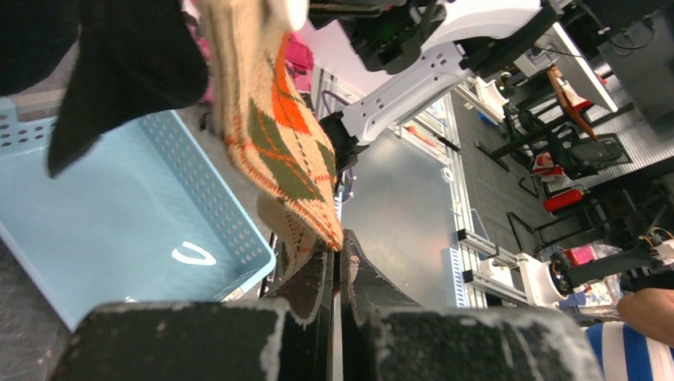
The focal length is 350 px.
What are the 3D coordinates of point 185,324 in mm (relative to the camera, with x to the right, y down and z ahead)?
(-14, 13, 33)

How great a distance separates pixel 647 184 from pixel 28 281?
4.491 meters

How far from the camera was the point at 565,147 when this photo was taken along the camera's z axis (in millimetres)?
3593

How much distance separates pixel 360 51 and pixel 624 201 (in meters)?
3.989

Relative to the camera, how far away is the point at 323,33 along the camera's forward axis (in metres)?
0.773

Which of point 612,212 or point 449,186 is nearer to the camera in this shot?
point 449,186

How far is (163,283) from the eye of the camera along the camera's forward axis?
42.9cm

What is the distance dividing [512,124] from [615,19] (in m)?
3.623

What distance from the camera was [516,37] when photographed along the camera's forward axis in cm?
40.8

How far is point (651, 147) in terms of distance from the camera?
129.98 inches

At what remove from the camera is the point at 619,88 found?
3531 millimetres

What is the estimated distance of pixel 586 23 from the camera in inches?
30.92

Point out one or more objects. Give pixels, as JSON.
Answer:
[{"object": "black sock", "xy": [119, 64]}, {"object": "argyle sock", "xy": [273, 127]}]

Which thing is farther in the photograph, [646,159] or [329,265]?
[646,159]

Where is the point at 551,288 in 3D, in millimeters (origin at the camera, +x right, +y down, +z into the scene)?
(591, 272, 933)

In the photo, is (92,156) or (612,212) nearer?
(92,156)

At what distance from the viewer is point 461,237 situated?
883 mm

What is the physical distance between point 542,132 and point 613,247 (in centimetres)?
126.7
